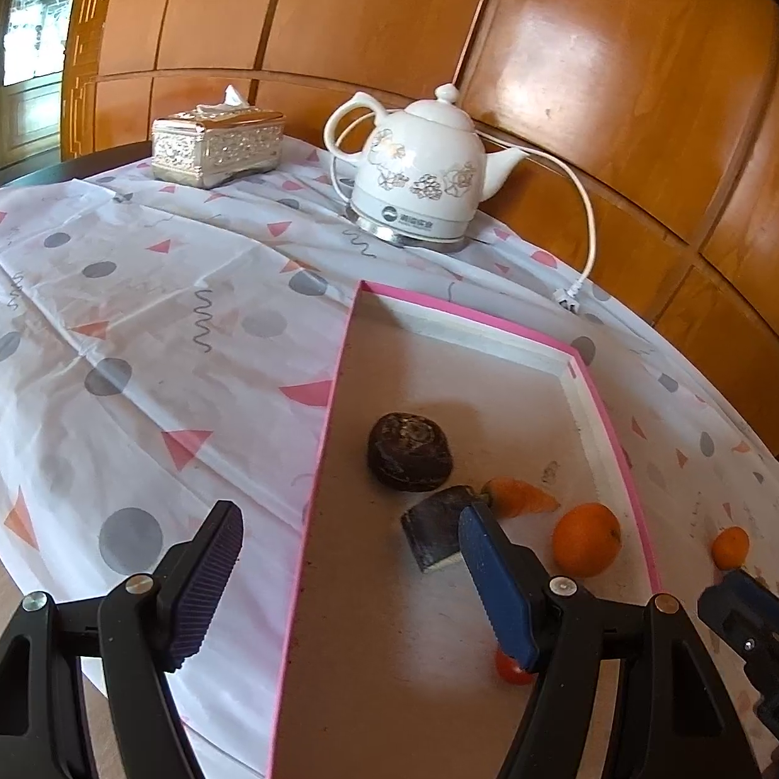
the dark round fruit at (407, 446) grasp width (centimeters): 4.0
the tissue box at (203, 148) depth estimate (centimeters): 37.5
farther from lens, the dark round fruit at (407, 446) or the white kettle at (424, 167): white kettle
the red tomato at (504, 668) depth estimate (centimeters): 12.0
